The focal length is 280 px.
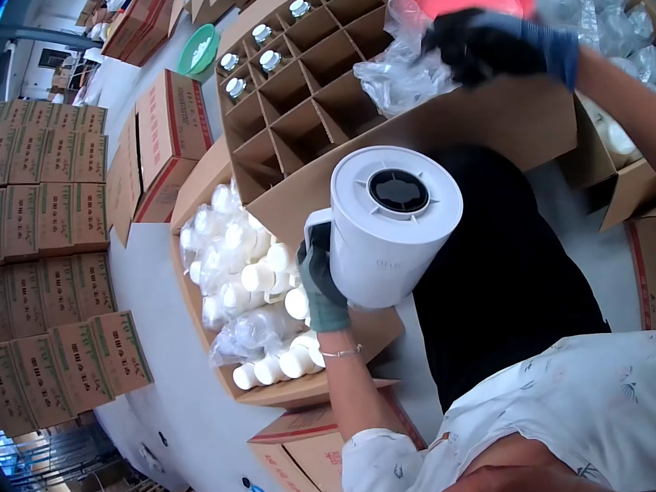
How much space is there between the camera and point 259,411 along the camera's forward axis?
1705 millimetres

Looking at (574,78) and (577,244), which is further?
(577,244)

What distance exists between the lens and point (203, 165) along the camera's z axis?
96.1 cm

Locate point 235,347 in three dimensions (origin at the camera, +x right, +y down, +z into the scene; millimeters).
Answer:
(-304, 321, 830)

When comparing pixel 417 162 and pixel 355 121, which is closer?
pixel 417 162

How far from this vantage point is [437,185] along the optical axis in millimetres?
261

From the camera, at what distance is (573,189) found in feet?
1.729

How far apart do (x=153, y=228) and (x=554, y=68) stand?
2.188 m

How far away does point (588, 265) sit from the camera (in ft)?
1.570

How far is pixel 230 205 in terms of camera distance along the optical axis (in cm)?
80.4

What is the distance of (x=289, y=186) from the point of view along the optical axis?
0.490m

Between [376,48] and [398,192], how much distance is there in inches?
16.30

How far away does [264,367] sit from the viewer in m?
0.797

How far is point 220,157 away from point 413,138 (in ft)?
2.295

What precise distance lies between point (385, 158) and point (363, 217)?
8.4cm

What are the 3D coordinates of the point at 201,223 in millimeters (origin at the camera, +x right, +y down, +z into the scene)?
(-434, -74, 889)

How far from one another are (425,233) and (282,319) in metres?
0.742

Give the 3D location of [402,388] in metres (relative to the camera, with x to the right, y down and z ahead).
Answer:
(0.238, 0.478, 0.832)

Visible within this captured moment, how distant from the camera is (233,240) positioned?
0.804 meters

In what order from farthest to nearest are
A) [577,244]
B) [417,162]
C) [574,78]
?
1. [577,244]
2. [417,162]
3. [574,78]

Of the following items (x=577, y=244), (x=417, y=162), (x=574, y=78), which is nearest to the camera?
(x=574, y=78)

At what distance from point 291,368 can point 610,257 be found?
0.940 m
